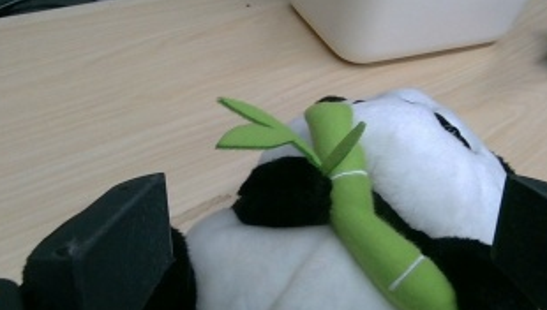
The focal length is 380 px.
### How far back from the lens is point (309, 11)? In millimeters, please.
418 millimeters.

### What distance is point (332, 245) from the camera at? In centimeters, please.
13.1 centimeters.

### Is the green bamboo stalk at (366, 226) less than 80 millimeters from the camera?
No.

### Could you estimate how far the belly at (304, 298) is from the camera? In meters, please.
0.121 meters.

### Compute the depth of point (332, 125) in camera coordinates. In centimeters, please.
15.2 centimeters.

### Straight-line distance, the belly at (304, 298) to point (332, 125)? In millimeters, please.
67 millimeters.

